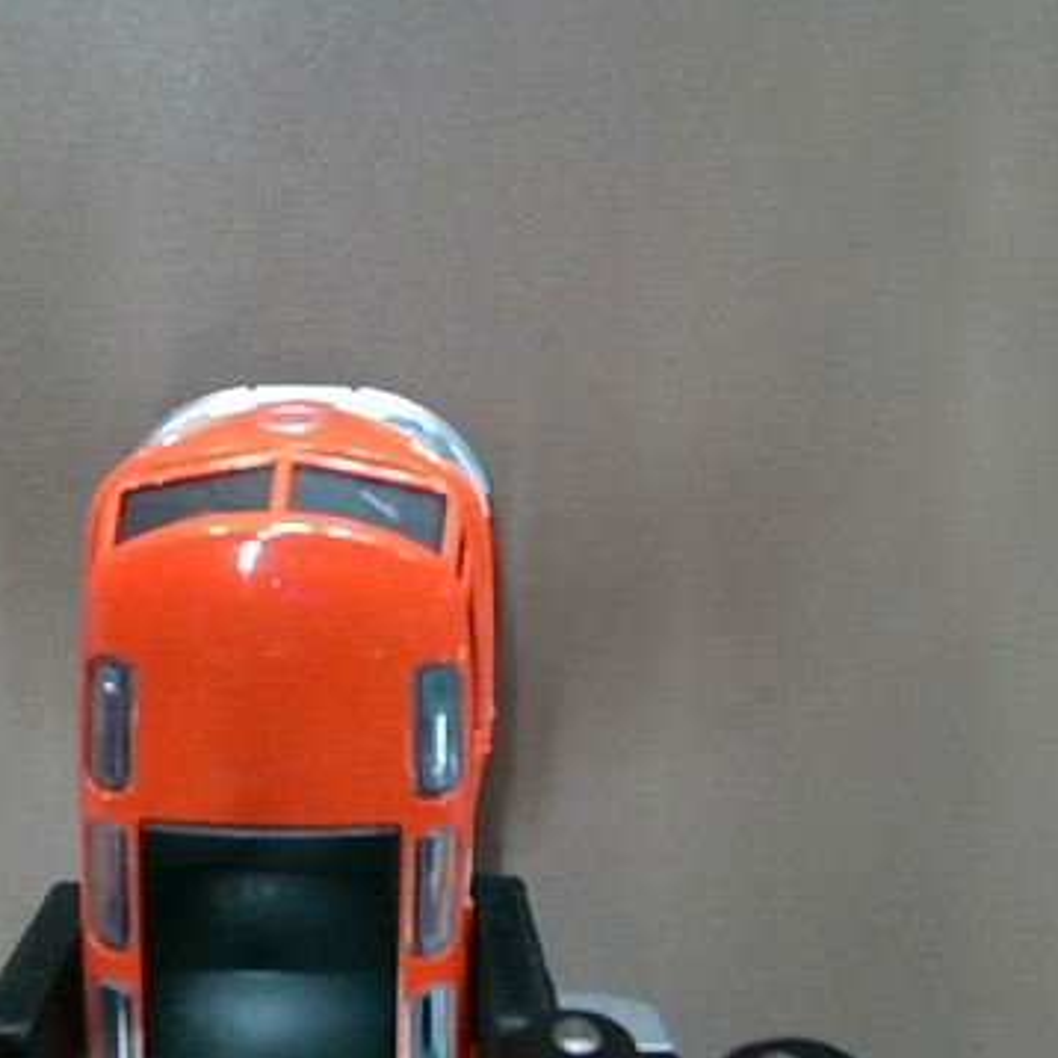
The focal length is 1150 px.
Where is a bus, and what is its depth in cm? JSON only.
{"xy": [288, 560], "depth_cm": 10.8}
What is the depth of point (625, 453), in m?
0.158
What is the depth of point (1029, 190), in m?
0.152
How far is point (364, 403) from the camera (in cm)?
14.5
